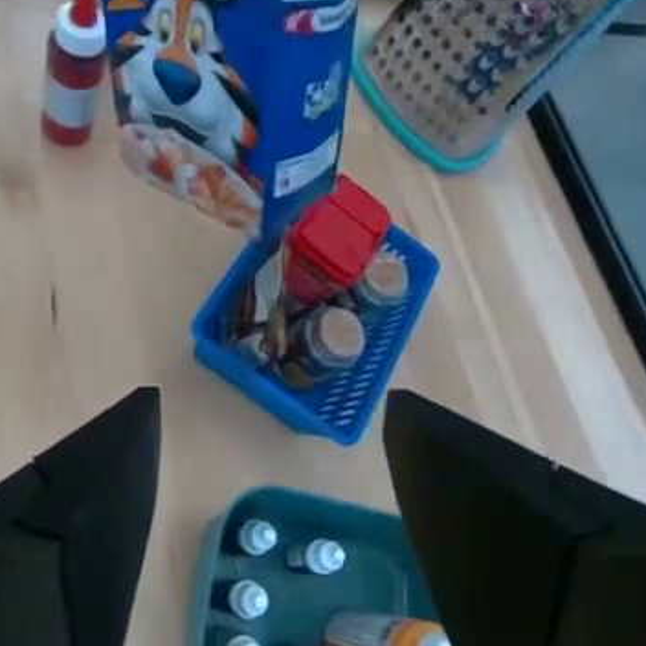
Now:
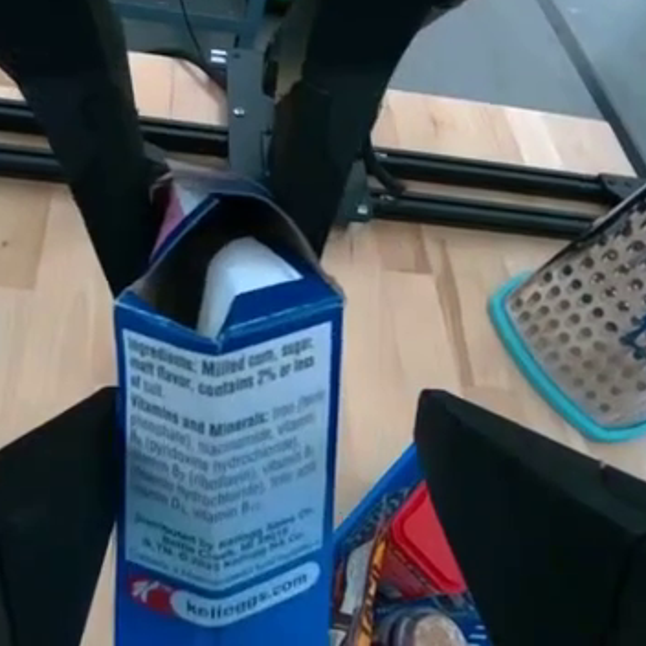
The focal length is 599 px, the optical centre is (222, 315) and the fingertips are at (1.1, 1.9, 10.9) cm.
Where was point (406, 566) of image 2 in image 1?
[309, 271]
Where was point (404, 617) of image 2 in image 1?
[310, 320]
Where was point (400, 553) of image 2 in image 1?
[303, 259]
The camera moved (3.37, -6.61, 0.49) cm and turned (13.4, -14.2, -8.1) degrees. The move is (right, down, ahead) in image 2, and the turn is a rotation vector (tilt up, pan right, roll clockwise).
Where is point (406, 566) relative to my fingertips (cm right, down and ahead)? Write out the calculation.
Same point in image 1: (309, 271)
Lens distortion: small
Without the rotation = (309, 271) rotated by (-13.4, 14.2, 8.1) degrees = (468, 439)
Shift in y = 439 − 566 = -127 px
Pixels from centre = 439 − 315 = 124 px
Depth = (focal length × move down − pixels from centre × move ahead) ÷ shift = (599 × (-6.61) − 124 × 0.49) ÷ (-127) = (-3959.39 − 60.76) ÷ (-127) = -4020.15 ÷ (-127) = 31.7 cm
Right of the camera = (x − centre x) × depth ÷ focal length = (406 − 222) × 31.7 ÷ 599 = 9.7 cm
Down from the camera = (y − centre y) × depth ÷ focal length = (566 − 315) × 31.7 ÷ 599 = 13.3 cm
Offset = (right, down, depth) − fingertips = (9.7, 13.3, 31.7) − (1.1, 1.9, 10.9) = (8.6, 11.4, 20.8) cm
Is that point where the fingertips would close? no
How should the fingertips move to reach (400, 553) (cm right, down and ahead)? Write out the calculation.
Same point in image 1: (303, 259)
Lens distortion: small
Without the rotation = (303, 259) rotated by (-13.4, 14.2, 8.1) degrees = (462, 425)
Shift in y = 425 − 553 = -128 px
Pixels from centre = 425 − 315 = 110 px
Depth = (focal length × move down − pixels from centre × move ahead) ÷ shift = (599 × (-6.61) − 110 × 0.49) ÷ (-128) = (-3959.39 − 53.9) ÷ (-128) = -4013.29 ÷ (-128) = 31.4 cm
Right of the camera = (x − centre x) × depth ÷ focal length = (400 − 222) × 31.4 ÷ 599 = 9.3 cm
Down from the camera = (y − centre y) × depth ÷ focal length = (553 − 315) × 31.4 ÷ 599 = 12.5 cm
Offset = (right, down, depth) − fingertips = (9.3, 12.5, 31.4) − (1.1, 1.9, 10.9) = (8.2, 10.6, 20.5) cm
Is that point where the fingertips would close? no
